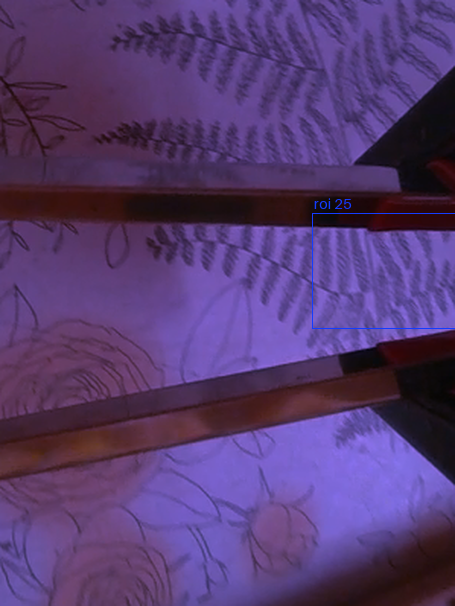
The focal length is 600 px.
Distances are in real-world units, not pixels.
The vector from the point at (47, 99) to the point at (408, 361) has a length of 77 millimetres.
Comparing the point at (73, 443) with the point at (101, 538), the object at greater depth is the point at (101, 538).
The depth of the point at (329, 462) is 139 millimetres.
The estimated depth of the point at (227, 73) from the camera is 118 millimetres.
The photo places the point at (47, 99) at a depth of 106 millimetres.
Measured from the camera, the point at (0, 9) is 101 millimetres away.
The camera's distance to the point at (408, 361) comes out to 75 millimetres.
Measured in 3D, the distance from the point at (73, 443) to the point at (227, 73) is 83 millimetres.
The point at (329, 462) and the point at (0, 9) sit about 115 millimetres from each other.
